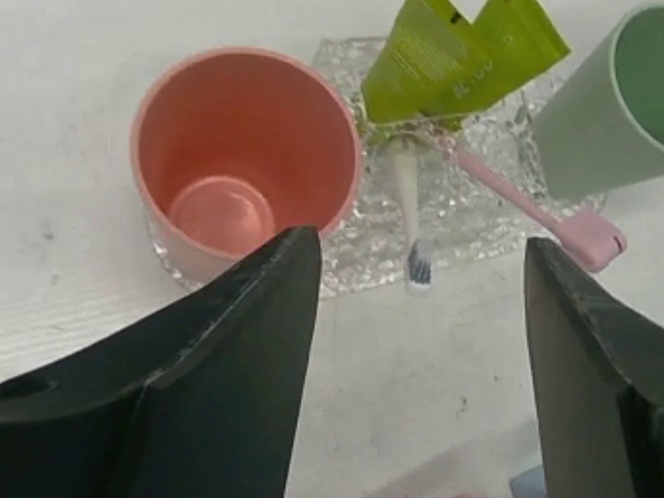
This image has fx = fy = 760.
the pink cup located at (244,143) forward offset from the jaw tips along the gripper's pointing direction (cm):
16.5
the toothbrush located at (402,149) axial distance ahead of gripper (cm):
20.2
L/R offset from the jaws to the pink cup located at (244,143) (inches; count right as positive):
-3.8
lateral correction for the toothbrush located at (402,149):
left
